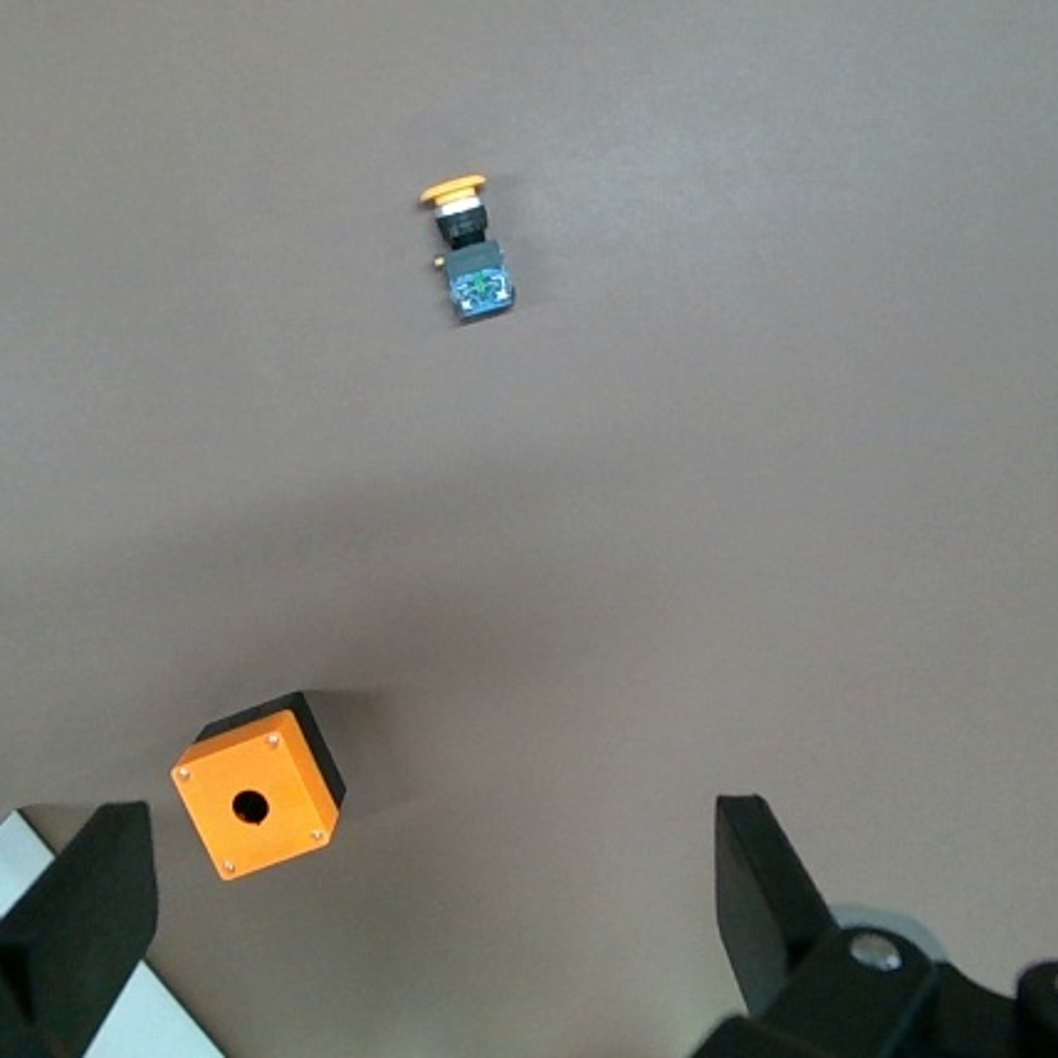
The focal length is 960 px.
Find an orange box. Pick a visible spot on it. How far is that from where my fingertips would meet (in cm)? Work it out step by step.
Where the fingertips would meet: at (434, 817), depth ≈ 16.4 cm
Orange box: at (258, 779), depth ≈ 55.7 cm
Ahead = object depth - fingertip depth = 55.7 - 16.4 = 39.3 cm
Right of the fingertips ≈ -12.9 cm
Down from the fingertips ≈ 12.2 cm
Straight-line distance = √(ahead² + right² + down²) = √(39.3² + (-12.9)² + 12.2²) = 43.1 cm
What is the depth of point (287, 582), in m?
0.602
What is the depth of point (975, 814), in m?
0.618
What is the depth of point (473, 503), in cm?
59.2
